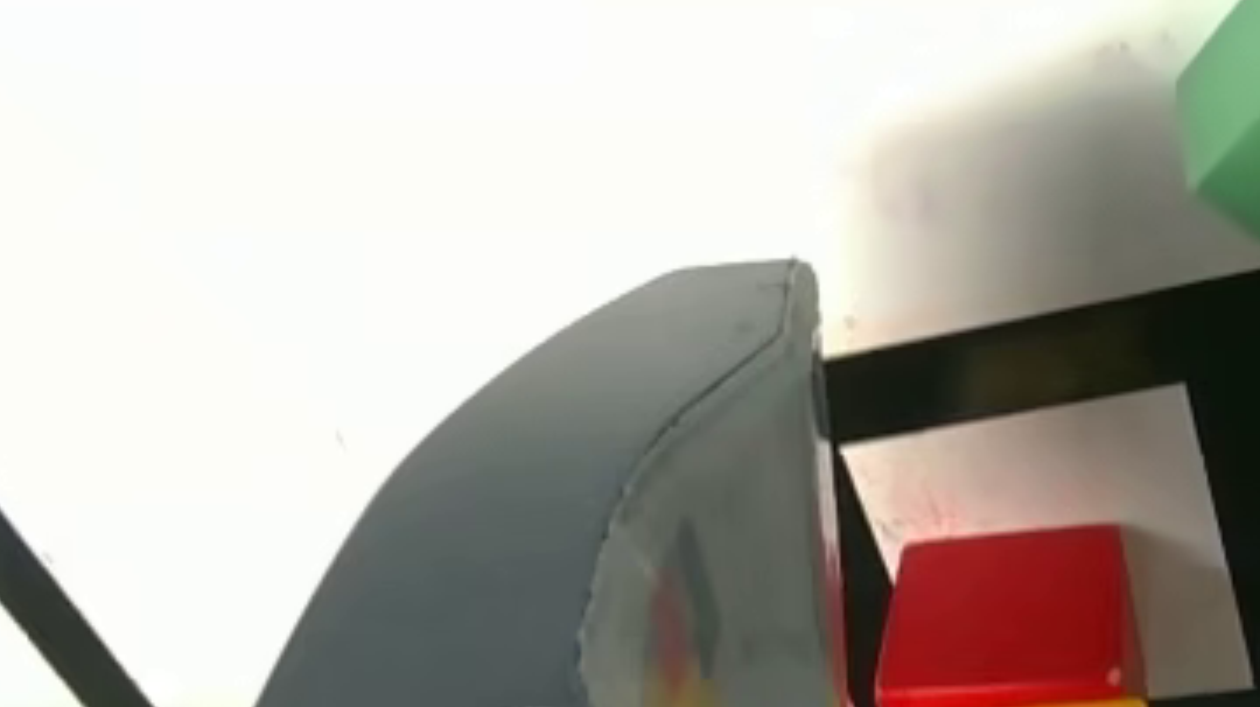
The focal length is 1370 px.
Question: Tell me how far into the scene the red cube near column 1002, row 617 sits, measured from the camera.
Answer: 23.2 centimetres

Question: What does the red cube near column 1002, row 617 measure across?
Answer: 4.2 centimetres

